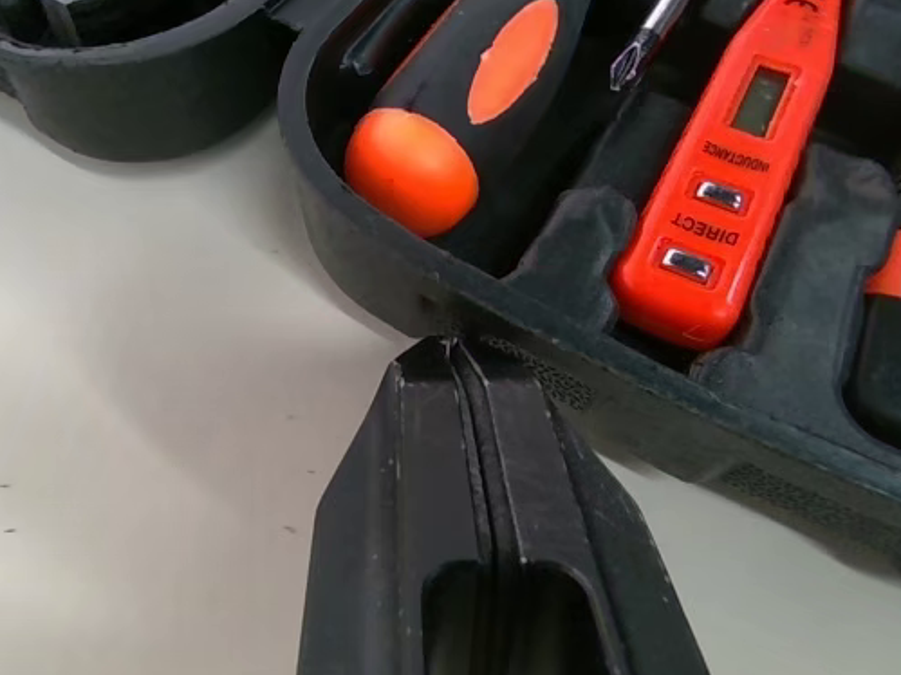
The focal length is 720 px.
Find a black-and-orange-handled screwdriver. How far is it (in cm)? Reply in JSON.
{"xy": [443, 132], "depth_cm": 9.7}
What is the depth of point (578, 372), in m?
0.086
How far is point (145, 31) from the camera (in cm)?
11.9
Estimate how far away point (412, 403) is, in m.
0.075
